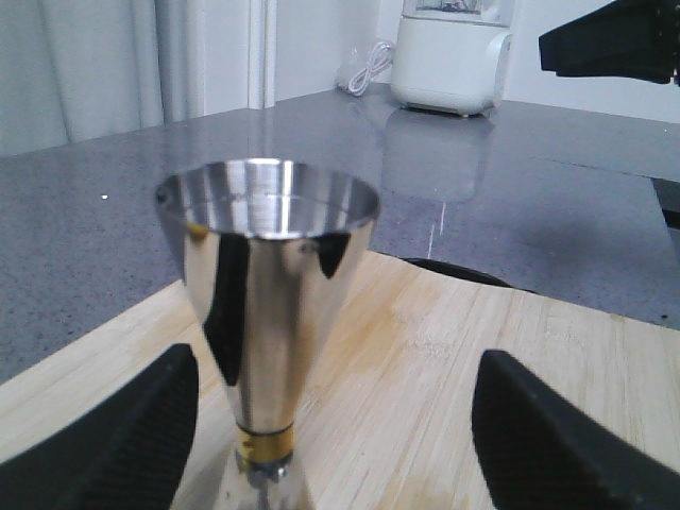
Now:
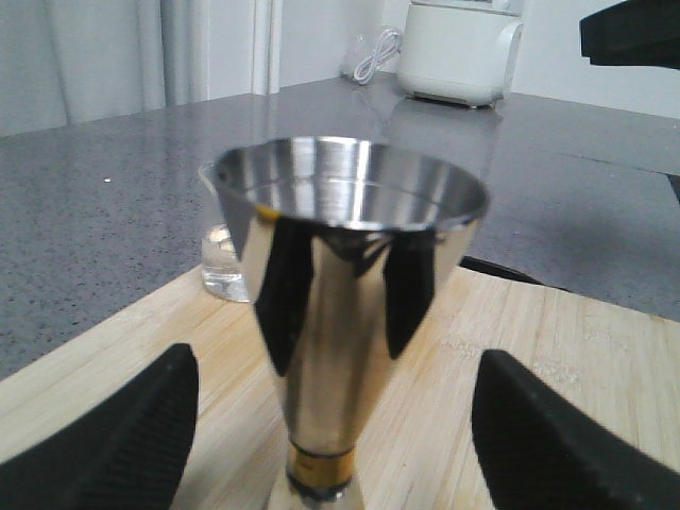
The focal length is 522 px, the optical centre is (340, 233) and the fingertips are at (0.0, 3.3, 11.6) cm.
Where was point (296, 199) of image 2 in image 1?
[233, 214]
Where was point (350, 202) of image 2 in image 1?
[278, 214]
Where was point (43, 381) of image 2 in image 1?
[35, 386]
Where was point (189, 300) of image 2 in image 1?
[175, 308]
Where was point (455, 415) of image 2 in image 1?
[414, 408]
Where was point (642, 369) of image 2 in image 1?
[596, 364]
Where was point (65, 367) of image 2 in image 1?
[56, 372]
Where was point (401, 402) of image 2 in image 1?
[365, 398]
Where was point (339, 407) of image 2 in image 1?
[273, 391]
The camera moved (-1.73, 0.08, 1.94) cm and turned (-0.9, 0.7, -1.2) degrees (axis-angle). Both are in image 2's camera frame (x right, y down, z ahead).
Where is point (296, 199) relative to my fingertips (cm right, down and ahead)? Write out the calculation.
Match in image 1: (233, 214)
Lens distortion: small
With the camera's turn undone = (233, 214) rotated by (0.9, -0.7, 1.2) degrees = (227, 203)
Disparity in x = 227 - 296 = -69 px
Pixels from centre = 227 - 340 = -113 px
Depth = (focal length * move right - pixels from centre * move ahead) / disparity = (522 * (-1.73) - (-113) * 1.94) / (-69) = (-903.06 - (-219.22)) / (-69) = -683.84 / (-69) = 9.9 cm
Right of the camera = (x - centre x) * depth / focal length = (296 - 340) * 9.9 / 522 = -0.8 cm
Down from the camera = (y - centre y) * depth / focal length = (199 - 233) * 9.9 / 522 = -0.6 cm
From the fingertips = (right, down, depth) - fingertips = (-0.8, -0.6, 9.9) - (0.0, 3.3, 11.6) = (-0.8, -3.9, -1.7) cm
Between the fingers? no
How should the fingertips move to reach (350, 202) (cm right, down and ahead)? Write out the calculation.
Match in image 1: (278, 214)
Lens distortion: small
With the camera's turn undone = (278, 214) rotated by (0.9, -0.7, 1.2) degrees = (272, 204)
Disparity in x = 272 - 350 = -78 px
Pixels from centre = 272 - 340 = -68 px
Depth = (focal length * move right - pixels from centre * move ahead) / disparity = (522 * (-1.73) - (-68) * 1.94) / (-78) = (-903.06 - (-131.92)) / (-78) = -771.14 / (-78) = 9.9 cm
Right of the camera = (x - centre x) * depth / focal length = (350 - 340) * 9.9 / 522 = 0.2 cm
Down from the camera = (y - centre y) * depth / focal length = (202 - 233) * 9.9 / 522 = -0.6 cm
From the fingertips = (right, down, depth) - fingertips = (0.2, -0.6, 9.9) - (0.0, 3.3, 11.6) = (0.2, -3.9, -1.7) cm
Between the fingers? no
